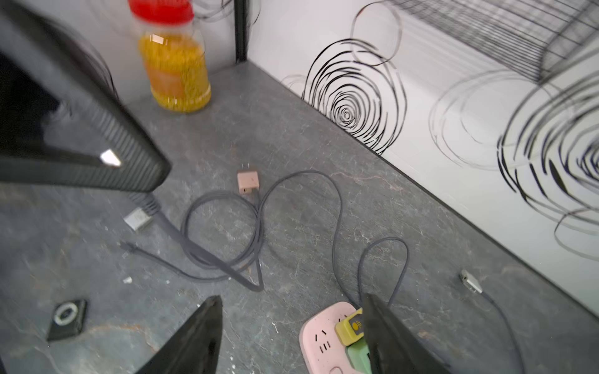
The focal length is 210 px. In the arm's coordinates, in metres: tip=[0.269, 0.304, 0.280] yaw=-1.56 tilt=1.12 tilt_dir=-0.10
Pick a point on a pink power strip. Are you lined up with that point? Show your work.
Pink power strip: pixel (323, 349)
Going straight down, the gripper lands at: (253, 338)
Error right in the picture ≈ 0.096 m
Error up in the picture ≈ -0.011 m
Picture right, in the arm's axes = (cos(yaw), sin(yaw)) = (cos(-1.56), sin(-1.56)) = (0.011, -1.000)
Picture up, in the arm's axes = (-sin(yaw), cos(yaw)) = (1.000, 0.011)
Move = error right × picture right + error up × picture up = 0.096 × (0.011, -1.000) + (-0.011) × (1.000, 0.011) = (-0.010, -0.096) m
Target = tip + move = (0.269, 0.304) + (-0.010, -0.096) = (0.259, 0.208) m
Distance to move = √((-0.010)² + (-0.096)²) = 0.097 m
Lined up (within 0.02 m)? 0.097 ≥ 0.02, so no
